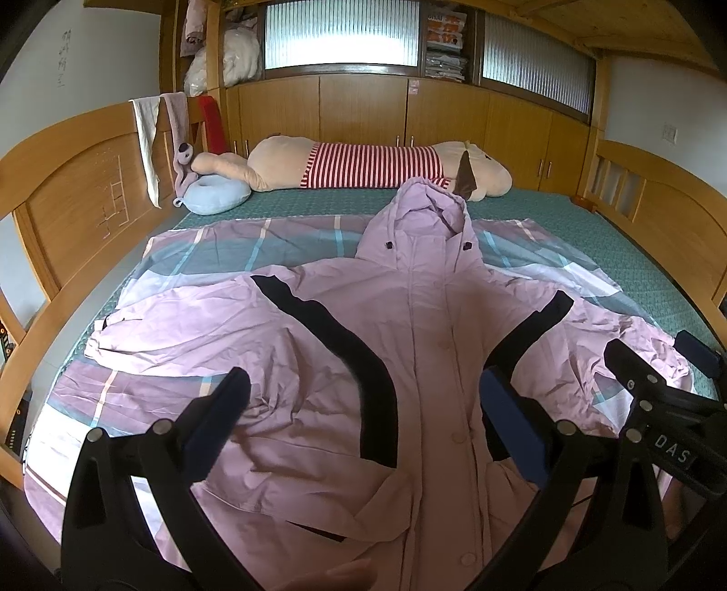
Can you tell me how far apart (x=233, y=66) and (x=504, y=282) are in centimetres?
133.3

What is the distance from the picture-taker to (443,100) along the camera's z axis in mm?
990

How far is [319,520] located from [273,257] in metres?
0.538

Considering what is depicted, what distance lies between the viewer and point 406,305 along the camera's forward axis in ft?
1.510

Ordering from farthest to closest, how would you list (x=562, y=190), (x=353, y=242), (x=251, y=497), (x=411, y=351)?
(x=562, y=190) > (x=353, y=242) > (x=411, y=351) > (x=251, y=497)

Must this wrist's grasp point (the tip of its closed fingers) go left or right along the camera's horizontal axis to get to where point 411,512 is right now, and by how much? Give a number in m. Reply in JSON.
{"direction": "right", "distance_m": 0.046}

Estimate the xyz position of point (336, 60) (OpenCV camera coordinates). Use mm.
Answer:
(-118, -1034, 939)

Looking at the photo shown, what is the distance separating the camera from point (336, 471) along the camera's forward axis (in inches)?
8.84

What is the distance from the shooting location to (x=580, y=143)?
1.016 meters

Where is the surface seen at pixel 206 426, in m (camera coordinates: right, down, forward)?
(-0.048, 0.042, 0.069)

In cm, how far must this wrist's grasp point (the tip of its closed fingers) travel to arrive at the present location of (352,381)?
22.8

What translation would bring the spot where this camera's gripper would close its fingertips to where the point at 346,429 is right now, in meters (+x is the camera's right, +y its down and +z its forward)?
(-0.018, 0.117, 0.148)

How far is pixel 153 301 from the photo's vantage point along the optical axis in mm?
423

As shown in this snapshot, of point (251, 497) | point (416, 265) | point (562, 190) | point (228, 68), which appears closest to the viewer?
point (251, 497)

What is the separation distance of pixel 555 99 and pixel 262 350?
5.425ft

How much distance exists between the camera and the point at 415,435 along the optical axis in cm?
27.8

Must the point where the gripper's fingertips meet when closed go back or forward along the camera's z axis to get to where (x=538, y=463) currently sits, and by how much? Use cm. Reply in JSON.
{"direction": "back", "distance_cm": 7.3}

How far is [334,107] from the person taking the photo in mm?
1021

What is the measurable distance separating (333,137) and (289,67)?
1.407ft

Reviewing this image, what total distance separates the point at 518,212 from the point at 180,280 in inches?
43.11

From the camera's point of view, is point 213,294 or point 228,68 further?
point 228,68

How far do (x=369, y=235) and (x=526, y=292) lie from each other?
0.345 meters

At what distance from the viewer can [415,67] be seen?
0.953m

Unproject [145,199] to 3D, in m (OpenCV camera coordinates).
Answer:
(-0.666, -0.276, 0.628)

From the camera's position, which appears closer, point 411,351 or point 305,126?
point 411,351

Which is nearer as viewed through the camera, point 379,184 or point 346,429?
point 346,429

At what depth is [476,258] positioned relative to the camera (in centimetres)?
53.0
